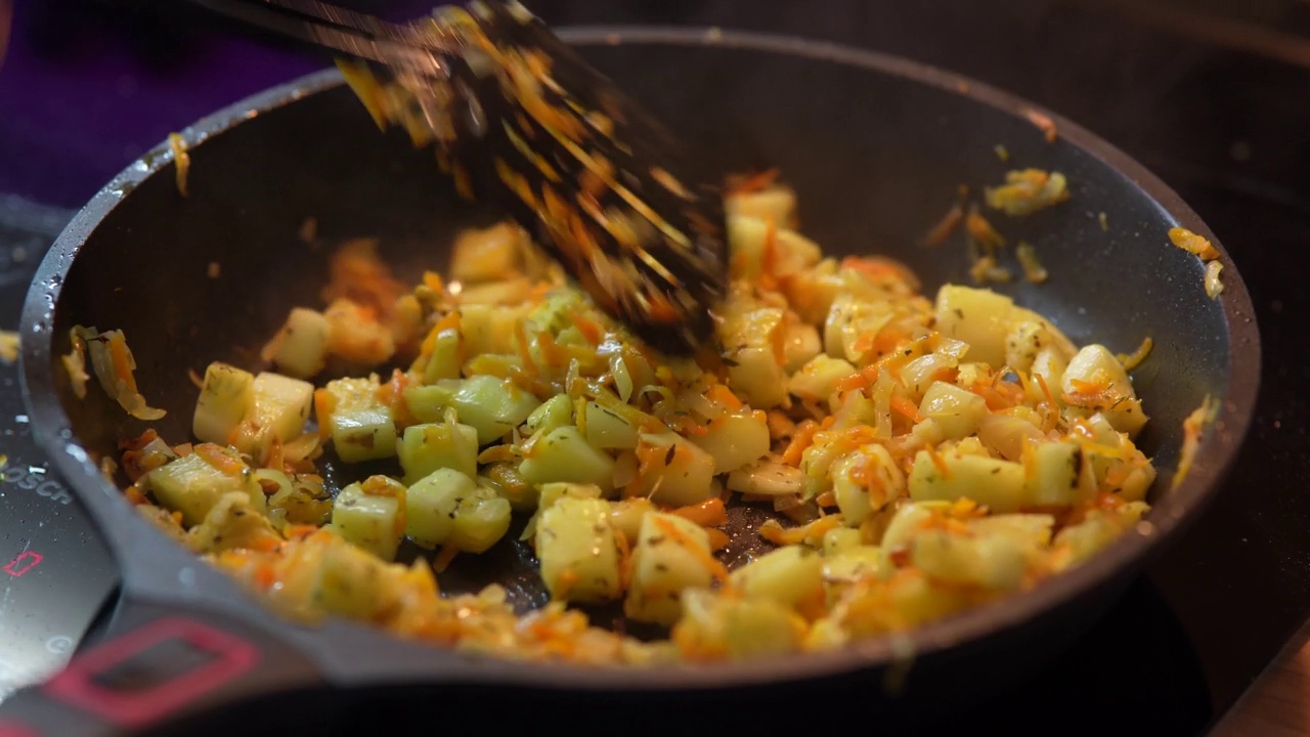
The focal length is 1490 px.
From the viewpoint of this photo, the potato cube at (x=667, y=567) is 339mm away.
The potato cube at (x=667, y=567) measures 19mm across.
